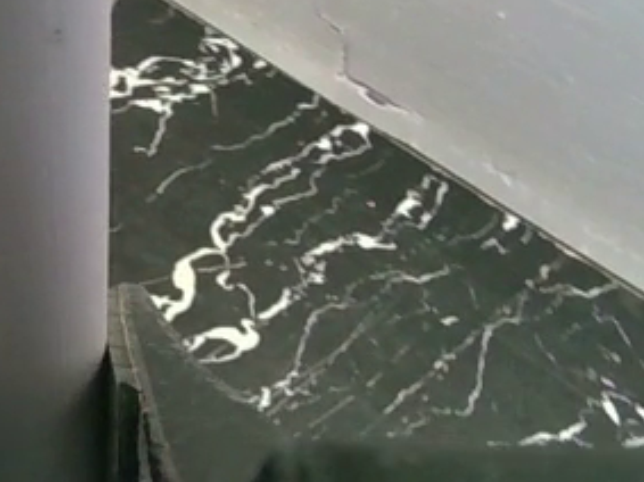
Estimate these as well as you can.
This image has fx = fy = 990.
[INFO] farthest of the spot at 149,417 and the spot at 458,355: the spot at 458,355
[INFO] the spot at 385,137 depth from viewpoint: 627 mm
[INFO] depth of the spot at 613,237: 585 mm
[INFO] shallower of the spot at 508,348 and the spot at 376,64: the spot at 508,348
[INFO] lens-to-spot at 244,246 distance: 546 mm
